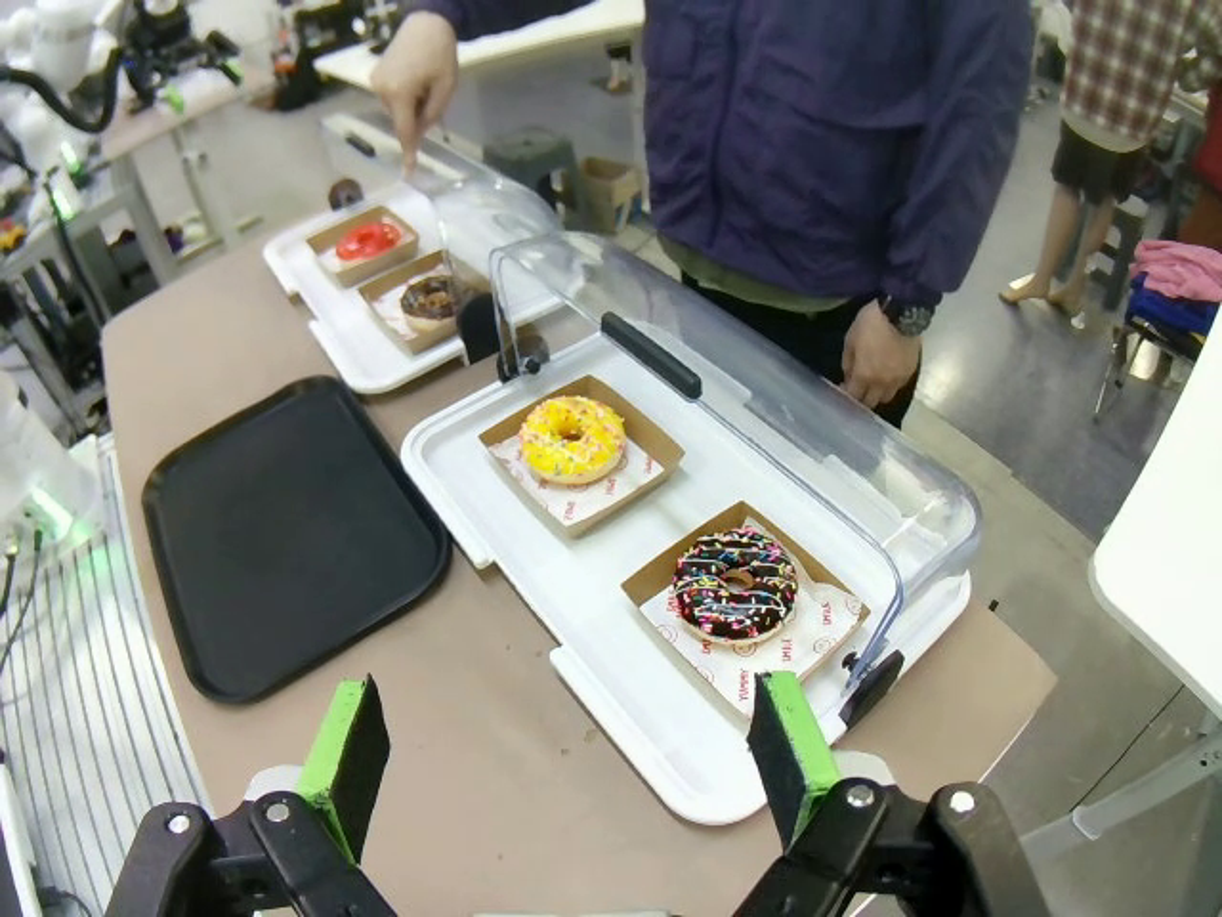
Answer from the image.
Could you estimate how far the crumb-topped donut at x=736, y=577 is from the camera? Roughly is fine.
50 cm
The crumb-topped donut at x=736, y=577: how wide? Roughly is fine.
9 cm
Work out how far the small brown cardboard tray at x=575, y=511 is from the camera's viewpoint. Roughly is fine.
59 cm
